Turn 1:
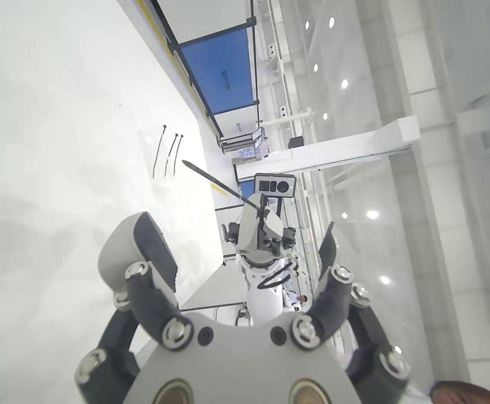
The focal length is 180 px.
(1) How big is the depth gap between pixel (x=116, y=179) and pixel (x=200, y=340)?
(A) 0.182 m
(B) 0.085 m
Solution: (A)
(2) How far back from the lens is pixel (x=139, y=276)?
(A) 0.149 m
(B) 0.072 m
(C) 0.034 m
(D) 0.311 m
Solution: (B)
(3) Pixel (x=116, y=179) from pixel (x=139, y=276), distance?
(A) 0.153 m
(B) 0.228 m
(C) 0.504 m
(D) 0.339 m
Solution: (B)
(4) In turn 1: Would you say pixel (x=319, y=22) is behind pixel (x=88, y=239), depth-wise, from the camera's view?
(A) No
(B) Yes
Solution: (B)
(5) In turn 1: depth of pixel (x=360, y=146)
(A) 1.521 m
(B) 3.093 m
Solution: (B)
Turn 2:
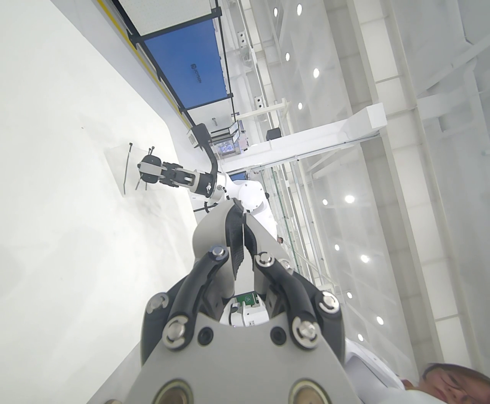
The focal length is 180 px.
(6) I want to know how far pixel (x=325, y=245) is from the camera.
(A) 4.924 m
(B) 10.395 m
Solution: (A)
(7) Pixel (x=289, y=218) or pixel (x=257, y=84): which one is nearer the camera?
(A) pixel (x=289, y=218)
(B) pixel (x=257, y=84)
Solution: (B)
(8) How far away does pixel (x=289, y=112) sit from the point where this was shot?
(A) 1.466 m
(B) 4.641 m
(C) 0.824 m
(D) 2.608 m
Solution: (B)
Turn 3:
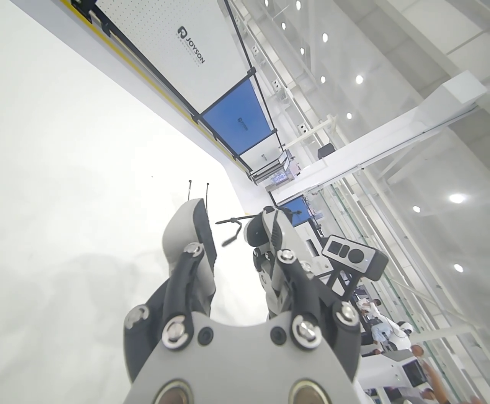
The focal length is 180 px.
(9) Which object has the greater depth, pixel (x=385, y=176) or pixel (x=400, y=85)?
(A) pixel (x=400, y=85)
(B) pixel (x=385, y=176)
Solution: (B)
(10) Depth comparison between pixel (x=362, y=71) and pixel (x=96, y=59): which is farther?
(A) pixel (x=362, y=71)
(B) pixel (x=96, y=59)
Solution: (A)
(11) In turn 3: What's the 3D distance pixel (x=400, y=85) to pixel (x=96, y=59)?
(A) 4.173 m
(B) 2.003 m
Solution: (A)
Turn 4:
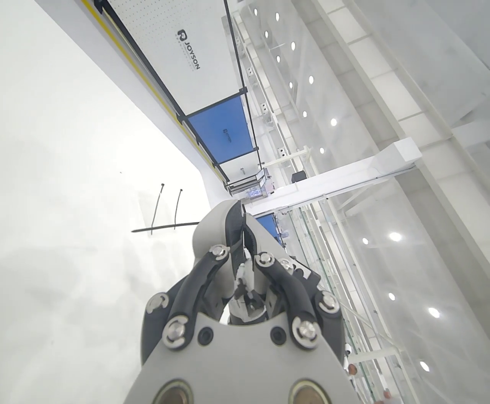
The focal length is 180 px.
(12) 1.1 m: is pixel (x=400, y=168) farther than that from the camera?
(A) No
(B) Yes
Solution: (B)
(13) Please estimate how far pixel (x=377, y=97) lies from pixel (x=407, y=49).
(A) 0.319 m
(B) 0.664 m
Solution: (B)
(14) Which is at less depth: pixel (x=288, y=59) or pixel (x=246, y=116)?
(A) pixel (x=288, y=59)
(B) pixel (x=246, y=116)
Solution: (B)
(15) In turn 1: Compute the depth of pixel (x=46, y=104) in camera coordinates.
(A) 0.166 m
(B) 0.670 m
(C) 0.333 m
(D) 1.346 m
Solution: (A)
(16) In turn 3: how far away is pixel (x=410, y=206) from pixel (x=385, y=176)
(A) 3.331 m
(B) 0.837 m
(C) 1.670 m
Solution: (B)
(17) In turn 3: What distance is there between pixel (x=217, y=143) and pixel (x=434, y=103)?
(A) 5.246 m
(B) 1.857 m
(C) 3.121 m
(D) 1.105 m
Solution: (C)
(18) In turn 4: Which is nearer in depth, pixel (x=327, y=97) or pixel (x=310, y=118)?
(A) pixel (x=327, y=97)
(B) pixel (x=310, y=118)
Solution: (A)
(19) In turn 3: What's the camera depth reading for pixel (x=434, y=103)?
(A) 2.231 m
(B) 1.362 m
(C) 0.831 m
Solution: (A)
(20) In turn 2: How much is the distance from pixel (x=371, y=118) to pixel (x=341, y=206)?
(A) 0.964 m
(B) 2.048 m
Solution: (B)
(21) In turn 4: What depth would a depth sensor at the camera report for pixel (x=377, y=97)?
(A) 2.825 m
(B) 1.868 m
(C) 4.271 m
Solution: (A)
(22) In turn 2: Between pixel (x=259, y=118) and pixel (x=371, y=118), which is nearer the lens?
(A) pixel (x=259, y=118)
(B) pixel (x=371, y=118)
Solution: (B)
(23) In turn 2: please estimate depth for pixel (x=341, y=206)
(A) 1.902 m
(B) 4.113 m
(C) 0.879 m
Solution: (B)
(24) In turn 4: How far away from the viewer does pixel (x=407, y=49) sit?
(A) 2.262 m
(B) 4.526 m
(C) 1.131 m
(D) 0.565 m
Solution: (A)
